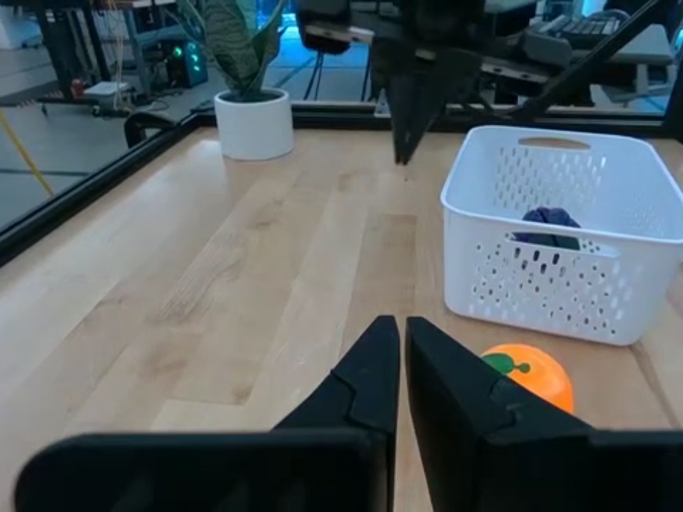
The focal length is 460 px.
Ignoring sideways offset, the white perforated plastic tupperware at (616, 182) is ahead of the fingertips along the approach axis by 32.6 cm.
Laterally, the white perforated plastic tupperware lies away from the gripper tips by 22.3 cm to the right.
